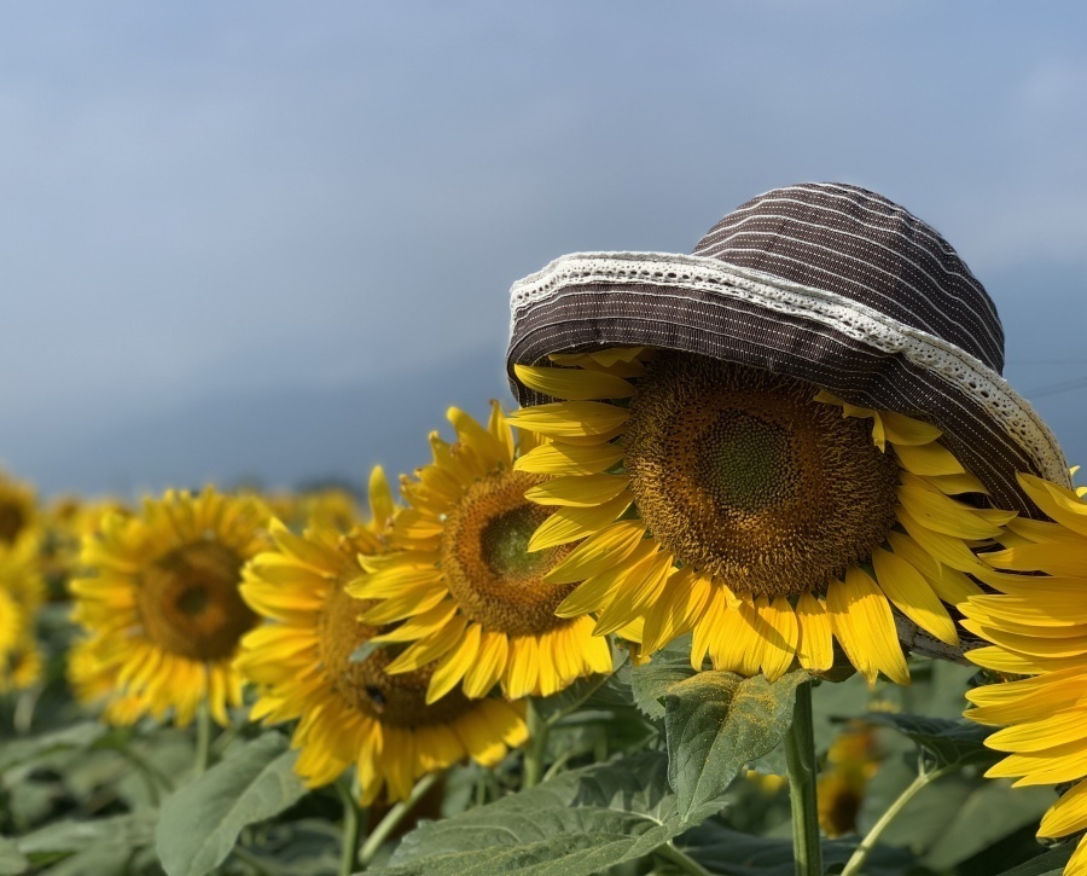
From the hat crown @ x=861, y=260, how far is the sunflower center disc @ x=754, y=475 (m)? Reply in plain English.
Answer: They're about 0.150 m apart.
What's the 3D distance the point at x=933, y=404 to the striped sun hat @ x=812, y=318 (m)? Reply in plain English.
Answer: I get 0.083 m.
How far is the hat crown @ x=861, y=260 from where the picture was taken (m)? Reply in plain English.
Answer: Around 1.044 m.
Depth reading at the striped sun hat @ x=812, y=318 (m)? Reply in plain English.
Answer: Approximately 1.004 m.
